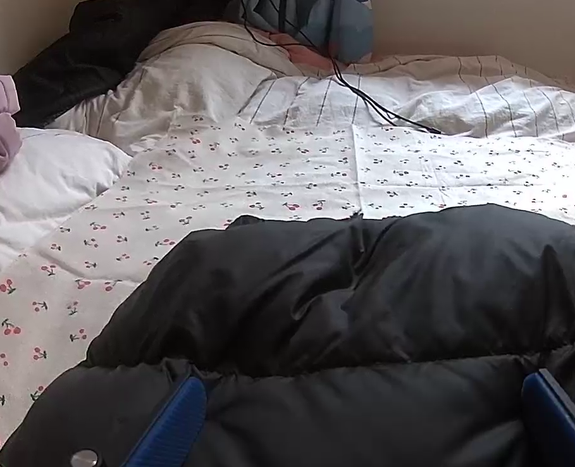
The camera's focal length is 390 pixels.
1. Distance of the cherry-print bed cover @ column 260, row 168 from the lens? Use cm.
approx. 48.4cm
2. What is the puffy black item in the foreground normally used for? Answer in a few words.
Keeping someone warm
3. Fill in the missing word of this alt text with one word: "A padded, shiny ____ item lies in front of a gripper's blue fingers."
Black
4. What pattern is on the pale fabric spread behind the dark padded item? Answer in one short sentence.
It has a scattered print of small reddish motifs.
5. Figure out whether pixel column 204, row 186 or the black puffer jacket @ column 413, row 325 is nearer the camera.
the black puffer jacket @ column 413, row 325
